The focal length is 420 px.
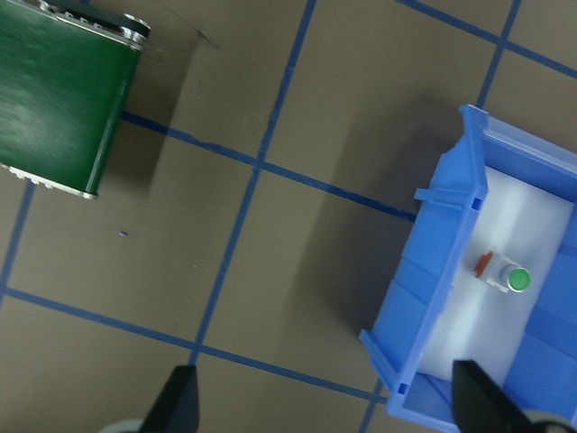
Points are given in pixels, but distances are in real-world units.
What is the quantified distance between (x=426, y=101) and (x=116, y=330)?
1.560 ft

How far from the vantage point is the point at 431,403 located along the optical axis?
46.2 cm

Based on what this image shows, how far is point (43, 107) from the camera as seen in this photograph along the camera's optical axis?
0.411 meters

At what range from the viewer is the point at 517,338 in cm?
55.5

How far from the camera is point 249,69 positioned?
0.492m

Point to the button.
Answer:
(506,274)

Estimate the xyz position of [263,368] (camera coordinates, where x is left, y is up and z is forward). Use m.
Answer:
(0.037, -0.196, 0.535)

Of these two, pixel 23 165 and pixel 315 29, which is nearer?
pixel 23 165

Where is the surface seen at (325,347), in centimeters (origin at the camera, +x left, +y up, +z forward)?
(-4.4, -17.1, 54.0)

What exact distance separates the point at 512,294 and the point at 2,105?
24.75 inches

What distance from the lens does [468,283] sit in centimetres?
54.1

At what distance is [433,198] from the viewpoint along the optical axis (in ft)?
1.547

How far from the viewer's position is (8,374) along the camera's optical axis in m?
0.505

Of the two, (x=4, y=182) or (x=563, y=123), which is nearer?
(x=4, y=182)

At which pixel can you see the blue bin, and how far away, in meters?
(434, 297), 0.401 meters

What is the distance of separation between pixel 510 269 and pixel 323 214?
0.754ft

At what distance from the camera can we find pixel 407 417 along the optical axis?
42.3 centimetres

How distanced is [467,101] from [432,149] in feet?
0.241

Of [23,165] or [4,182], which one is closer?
[23,165]
